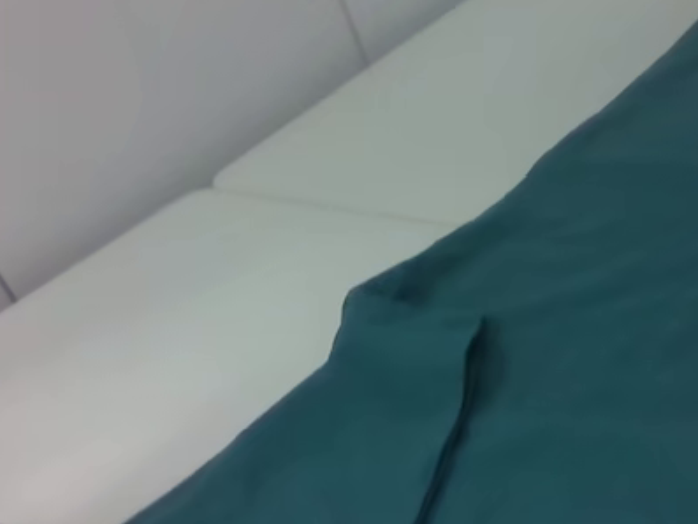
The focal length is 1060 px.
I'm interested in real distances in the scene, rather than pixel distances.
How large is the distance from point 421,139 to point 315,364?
276mm

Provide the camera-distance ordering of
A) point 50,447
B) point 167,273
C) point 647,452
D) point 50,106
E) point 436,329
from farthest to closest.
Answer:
point 50,106 → point 167,273 → point 50,447 → point 436,329 → point 647,452

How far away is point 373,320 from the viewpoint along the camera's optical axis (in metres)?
0.552

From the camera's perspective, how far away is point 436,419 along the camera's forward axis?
470 millimetres

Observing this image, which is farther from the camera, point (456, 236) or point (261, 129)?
point (261, 129)

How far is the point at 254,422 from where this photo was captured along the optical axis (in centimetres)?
52.4

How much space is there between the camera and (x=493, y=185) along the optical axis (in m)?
0.673

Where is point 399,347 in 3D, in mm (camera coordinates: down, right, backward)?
(42, 25, -522)

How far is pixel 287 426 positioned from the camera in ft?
1.673

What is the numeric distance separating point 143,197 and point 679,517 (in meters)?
0.666

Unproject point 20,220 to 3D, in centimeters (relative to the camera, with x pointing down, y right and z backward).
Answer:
(-3.3, -26.4, -89.0)

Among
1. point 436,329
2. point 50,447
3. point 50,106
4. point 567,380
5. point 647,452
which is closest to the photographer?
point 647,452

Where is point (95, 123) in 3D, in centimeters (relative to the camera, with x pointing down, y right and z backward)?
(-11.4, -20.8, -91.0)

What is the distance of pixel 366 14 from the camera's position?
1.040m

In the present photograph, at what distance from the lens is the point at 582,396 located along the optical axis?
1.463ft

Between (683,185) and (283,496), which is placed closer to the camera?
(283,496)

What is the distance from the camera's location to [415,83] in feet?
3.006

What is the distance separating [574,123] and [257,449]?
12.96 inches

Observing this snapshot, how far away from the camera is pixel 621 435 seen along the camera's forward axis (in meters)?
0.414

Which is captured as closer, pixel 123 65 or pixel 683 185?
pixel 683 185

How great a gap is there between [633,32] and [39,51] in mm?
464

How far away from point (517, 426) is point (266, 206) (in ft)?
1.323

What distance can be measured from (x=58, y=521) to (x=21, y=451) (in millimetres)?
95
